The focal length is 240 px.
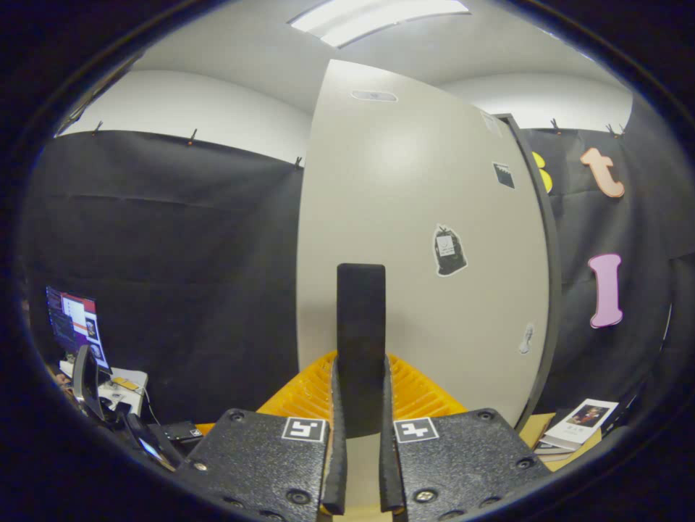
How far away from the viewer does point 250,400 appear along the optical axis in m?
0.51

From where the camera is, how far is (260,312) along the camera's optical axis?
58.5 centimetres

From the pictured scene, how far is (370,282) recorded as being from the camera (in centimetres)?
11.6

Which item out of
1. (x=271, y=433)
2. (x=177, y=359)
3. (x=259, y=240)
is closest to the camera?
(x=271, y=433)

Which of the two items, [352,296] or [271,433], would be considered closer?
[271,433]

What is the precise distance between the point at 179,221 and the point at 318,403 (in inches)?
22.10

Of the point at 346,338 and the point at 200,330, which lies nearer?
the point at 346,338

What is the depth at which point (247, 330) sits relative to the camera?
556 millimetres

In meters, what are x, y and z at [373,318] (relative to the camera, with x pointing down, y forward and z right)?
(0.033, 0.114, 0.013)

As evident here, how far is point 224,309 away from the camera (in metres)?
0.52

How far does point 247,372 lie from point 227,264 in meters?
0.34

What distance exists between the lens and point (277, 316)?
60.1 cm

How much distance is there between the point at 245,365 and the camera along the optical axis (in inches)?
20.96

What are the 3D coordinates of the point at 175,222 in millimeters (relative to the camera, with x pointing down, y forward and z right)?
(-107, 434, -411)

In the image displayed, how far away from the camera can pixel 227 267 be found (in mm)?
536

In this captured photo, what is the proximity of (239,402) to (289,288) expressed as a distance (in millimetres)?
416

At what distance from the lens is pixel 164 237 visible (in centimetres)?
41.4

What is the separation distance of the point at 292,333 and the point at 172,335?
0.33 metres

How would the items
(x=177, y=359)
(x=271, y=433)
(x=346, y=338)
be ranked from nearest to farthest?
(x=271, y=433) → (x=346, y=338) → (x=177, y=359)

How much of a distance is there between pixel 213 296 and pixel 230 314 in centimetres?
6.8

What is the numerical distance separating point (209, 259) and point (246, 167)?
0.29 meters

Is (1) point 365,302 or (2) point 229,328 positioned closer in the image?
(1) point 365,302

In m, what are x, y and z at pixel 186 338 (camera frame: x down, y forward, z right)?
(0.211, 0.442, -0.402)
